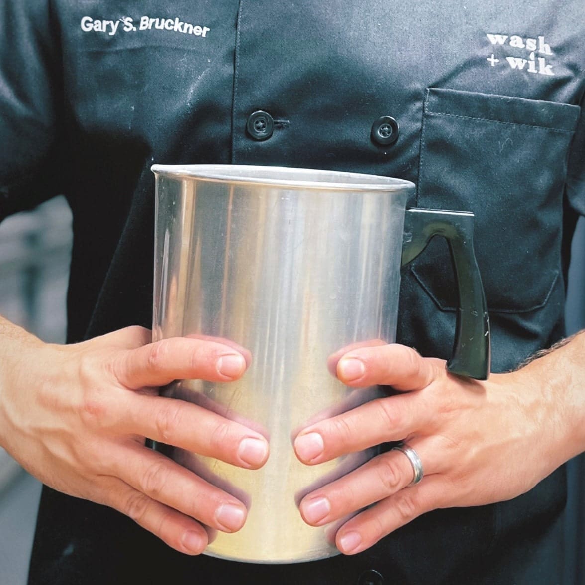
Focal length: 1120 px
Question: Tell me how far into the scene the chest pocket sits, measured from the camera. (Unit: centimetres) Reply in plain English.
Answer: It's roughly 73.5cm from the lens.

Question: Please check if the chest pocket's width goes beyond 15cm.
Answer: No

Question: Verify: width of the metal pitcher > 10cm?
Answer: Yes

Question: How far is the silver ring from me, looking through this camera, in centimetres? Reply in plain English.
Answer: 62.4cm.

